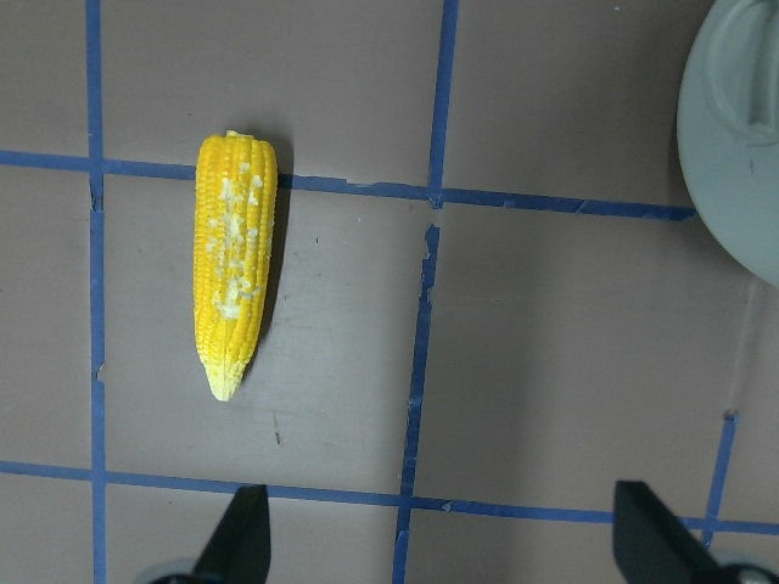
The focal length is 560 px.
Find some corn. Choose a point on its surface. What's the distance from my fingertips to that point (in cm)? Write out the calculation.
Where the fingertips would meet: at (436, 496), depth ≈ 16.0 cm
Corn: at (239, 263), depth ≈ 36.0 cm
Forward = object depth - fingertip depth = 36.0 - 16.0 = 20.0 cm
Right of the fingertips ≈ -11.0 cm
Down from the fingertips ≈ -7.7 cm
Distance = sqrt(forward^2 + right^2 + down^2) = sqrt(20.0^2 + (-11.0)^2 + (-7.7)^2) = 24.1 cm
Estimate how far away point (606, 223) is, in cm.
39.7
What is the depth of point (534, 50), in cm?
37.6
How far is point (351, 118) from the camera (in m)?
0.385
